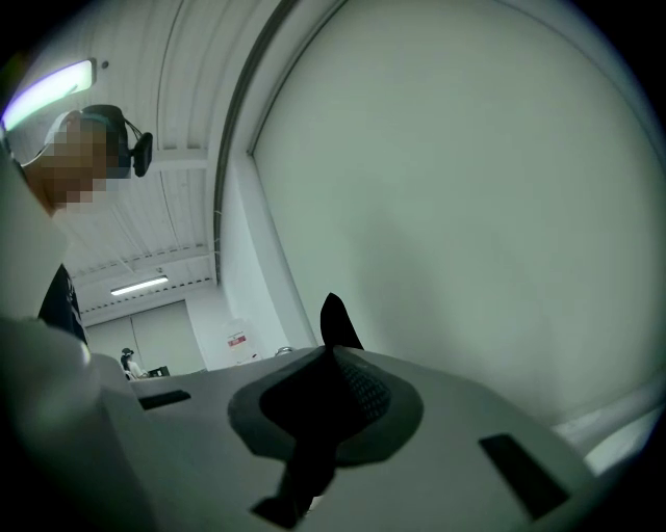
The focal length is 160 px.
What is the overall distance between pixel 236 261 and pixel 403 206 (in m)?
1.360

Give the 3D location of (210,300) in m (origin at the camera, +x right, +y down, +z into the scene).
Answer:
(-2.876, 0.843, 3.099)

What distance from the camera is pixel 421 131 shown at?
296mm

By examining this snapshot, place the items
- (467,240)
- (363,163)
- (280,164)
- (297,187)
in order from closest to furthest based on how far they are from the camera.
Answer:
1. (467,240)
2. (363,163)
3. (297,187)
4. (280,164)

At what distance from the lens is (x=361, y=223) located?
0.487 meters

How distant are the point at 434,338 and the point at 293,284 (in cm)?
71.8

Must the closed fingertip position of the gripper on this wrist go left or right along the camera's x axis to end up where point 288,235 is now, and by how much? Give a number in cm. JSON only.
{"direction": "left", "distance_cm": 23.5}

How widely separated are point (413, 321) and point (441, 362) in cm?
15.4

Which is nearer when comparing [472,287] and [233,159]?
[472,287]

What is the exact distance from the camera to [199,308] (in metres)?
2.909

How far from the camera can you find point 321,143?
1.783ft

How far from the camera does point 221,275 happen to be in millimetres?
2802

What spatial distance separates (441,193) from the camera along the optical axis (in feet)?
1.016

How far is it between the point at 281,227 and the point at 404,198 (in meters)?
0.702

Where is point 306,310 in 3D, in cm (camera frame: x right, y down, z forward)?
(-14.4, 24.6, 83.0)

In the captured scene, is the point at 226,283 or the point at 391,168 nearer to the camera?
the point at 391,168

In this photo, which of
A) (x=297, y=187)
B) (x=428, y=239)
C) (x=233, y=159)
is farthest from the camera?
(x=233, y=159)

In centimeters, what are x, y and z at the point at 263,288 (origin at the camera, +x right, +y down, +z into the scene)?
(-38.7, 13.0, 83.0)

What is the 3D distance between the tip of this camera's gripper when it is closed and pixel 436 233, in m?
0.372

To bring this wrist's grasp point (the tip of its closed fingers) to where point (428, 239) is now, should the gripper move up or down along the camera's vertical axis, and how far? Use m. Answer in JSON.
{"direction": "up", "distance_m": 0.117}

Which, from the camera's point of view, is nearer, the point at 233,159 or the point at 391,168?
the point at 391,168

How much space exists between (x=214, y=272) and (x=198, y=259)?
2.317 ft

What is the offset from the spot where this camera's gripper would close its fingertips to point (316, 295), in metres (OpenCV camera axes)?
(-0.070, 0.093, 0.629)

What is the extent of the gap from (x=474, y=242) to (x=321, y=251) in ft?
1.722

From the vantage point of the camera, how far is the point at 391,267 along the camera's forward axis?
0.440m

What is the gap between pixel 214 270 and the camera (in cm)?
272.6

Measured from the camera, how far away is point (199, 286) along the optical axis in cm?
306.4
